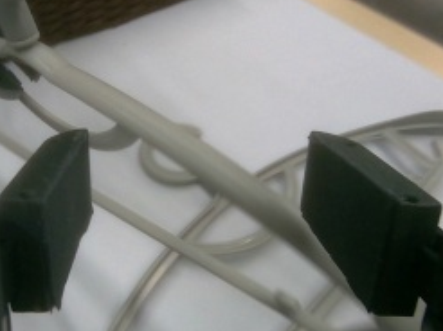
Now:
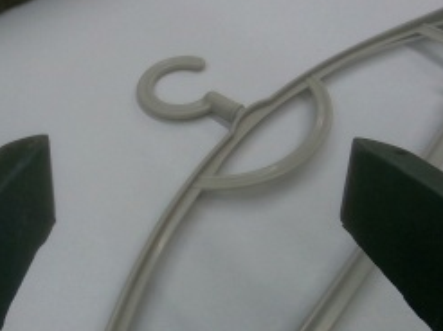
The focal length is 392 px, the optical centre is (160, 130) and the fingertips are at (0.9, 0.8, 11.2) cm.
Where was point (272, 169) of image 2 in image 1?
[241, 244]
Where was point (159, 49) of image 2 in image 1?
[162, 113]
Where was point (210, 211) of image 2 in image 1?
[186, 272]
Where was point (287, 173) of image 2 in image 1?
[251, 249]
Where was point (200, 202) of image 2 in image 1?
[179, 263]
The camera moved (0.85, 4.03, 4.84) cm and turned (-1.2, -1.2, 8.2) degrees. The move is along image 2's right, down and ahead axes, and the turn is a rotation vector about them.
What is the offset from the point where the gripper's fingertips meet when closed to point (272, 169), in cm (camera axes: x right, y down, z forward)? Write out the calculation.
In image 1: (241, 244)
Lens distortion: small
Corrected for the turn = (241, 244) rotated by (1.2, 1.2, -8.2) degrees = (264, 222)
Parallax in y = 222 - 169 = 53 px
Pixels from centre = 222 - 130 = 92 px
Depth = (focal length × move down - pixels from centre × move ahead) / parallax = (392 × 4.03 - 92 × 4.84) / 53 = (1579.76 - 445.28) / 53 = 1134.48 / 53 = 21.4 cm
Right of the camera = (x - centre x) × depth / focal length = (272 - 160) × 21.4 / 392 = 6.1 cm
Down from the camera = (y - centre y) × depth / focal length = (169 - 130) × 21.4 / 392 = 2.1 cm
From the fingertips = (right, down, depth) - fingertips = (6.1, 2.1, 21.4) - (0.9, 0.8, 11.2) = (5.2, 1.3, 10.2) cm
Between the fingers? no
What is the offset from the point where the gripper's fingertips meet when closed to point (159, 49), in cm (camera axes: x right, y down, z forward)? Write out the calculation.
In image 1: (162, 113)
Lens distortion: small
Corrected for the turn = (162, 113) rotated by (1.2, 1.2, -8.2) degrees = (167, 104)
Parallax in y = 104 - 49 = 55 px
Pixels from centre = 104 - 130 = -26 px
Depth = (focal length × move down - pixels from centre × move ahead) / parallax = (392 × 4.03 - (-26) × 4.84) / 55 = (1579.76 - (-125.84)) / 55 = 1705.6 / 55 = 31.0 cm
Right of the camera = (x - centre x) × depth / focal length = (159 - 160) × 31.0 / 392 = -0.1 cm
Down from the camera = (y - centre y) × depth / focal length = (49 - 130) × 31.0 / 392 = -6.4 cm
From the fingertips = (right, down, depth) - fingertips = (-0.1, -6.4, 31.0) - (0.9, 0.8, 11.2) = (-1.0, -7.2, 19.8) cm
Between the fingers? no
